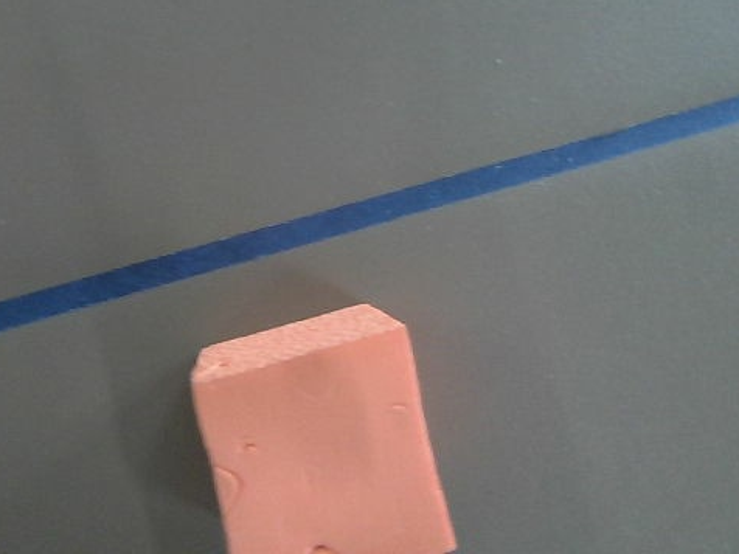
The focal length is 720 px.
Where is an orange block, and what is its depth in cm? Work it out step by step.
Pixel: (308, 405)
Edge pixels: (213, 471), (425, 423)
Size in the image = √((425 − 213)² + (471 − 423)²) = 217 px
True size ≈ 5.6 cm
Distance = focal length × true size ÷ size in the image = 720 × 5.6 ÷ 217 = 18.6 cm
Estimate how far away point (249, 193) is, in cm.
24.8
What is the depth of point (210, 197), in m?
0.247
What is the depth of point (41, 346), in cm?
23.9
